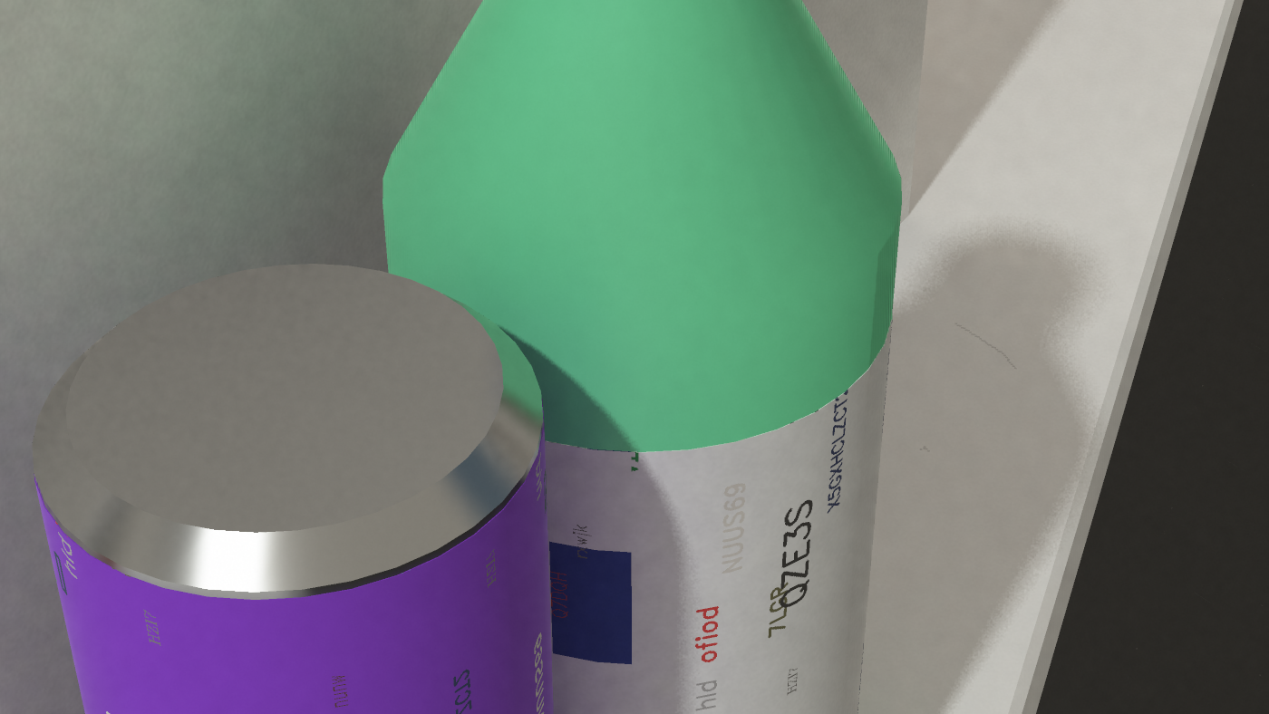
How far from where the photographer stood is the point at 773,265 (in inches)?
10.07

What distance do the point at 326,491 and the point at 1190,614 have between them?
134.7 cm

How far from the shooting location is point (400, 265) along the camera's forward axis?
0.889 ft

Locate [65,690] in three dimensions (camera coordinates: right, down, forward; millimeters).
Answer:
(-77, 45, 297)

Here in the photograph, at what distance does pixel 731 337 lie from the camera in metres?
0.256

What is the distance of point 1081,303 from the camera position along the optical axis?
0.469 metres

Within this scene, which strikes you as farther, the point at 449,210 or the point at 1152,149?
the point at 1152,149

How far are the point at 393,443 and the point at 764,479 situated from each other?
0.211ft

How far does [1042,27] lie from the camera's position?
0.565 meters

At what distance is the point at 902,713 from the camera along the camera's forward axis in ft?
1.229

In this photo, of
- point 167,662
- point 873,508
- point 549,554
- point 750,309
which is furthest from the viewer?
point 873,508

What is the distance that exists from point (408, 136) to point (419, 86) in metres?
0.044

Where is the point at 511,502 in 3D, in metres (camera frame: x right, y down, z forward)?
(-0.012, 0.015, 0.223)

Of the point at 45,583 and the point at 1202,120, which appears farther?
the point at 1202,120

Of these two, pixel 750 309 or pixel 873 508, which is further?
pixel 873 508

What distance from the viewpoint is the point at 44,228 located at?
0.863 ft

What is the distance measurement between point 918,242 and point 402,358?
0.887 ft

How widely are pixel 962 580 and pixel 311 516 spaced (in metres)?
0.210

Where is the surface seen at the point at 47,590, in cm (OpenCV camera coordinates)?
(-7.6, 3.0, 28.7)

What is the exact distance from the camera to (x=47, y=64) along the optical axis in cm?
25.4

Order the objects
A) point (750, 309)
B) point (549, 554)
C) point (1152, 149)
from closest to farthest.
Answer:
point (750, 309) < point (549, 554) < point (1152, 149)

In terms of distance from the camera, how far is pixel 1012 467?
42.6cm

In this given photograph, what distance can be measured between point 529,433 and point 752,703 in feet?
0.269
